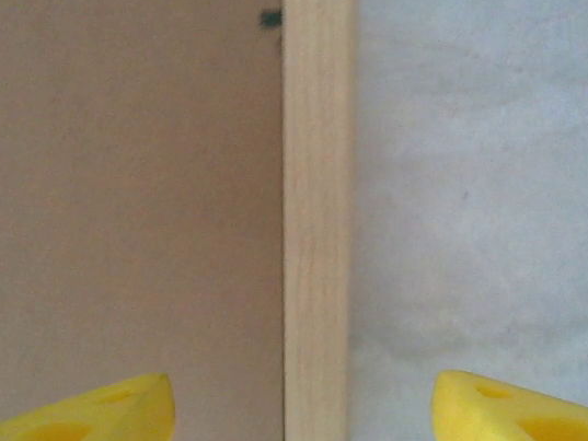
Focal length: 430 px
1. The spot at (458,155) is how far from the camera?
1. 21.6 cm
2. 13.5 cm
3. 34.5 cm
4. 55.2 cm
2. 13.5 cm
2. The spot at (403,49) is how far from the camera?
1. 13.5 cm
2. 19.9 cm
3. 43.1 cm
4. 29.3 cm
1. 13.5 cm
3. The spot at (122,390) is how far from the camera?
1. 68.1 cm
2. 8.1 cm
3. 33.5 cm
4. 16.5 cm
2. 8.1 cm
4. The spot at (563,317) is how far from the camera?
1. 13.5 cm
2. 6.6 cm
1. 13.5 cm
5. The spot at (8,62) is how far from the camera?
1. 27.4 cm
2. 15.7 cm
2. 15.7 cm
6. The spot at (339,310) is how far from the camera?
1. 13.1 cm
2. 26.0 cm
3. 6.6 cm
1. 13.1 cm
